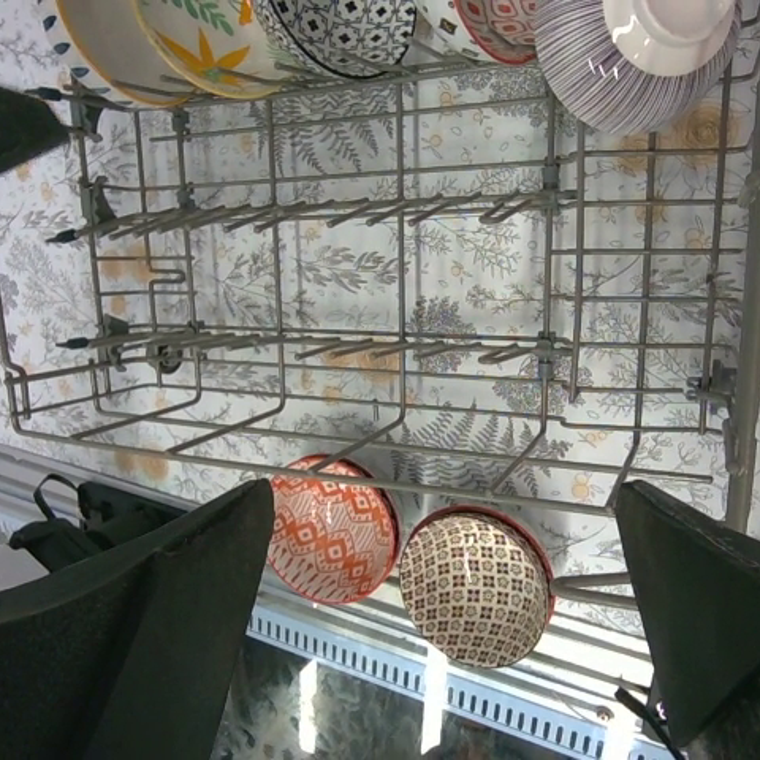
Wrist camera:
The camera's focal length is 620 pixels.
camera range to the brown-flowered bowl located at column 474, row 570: 44cm
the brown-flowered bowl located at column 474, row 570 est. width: 12cm
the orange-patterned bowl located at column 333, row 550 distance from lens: 53cm
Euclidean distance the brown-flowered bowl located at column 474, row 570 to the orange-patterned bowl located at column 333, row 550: 15cm
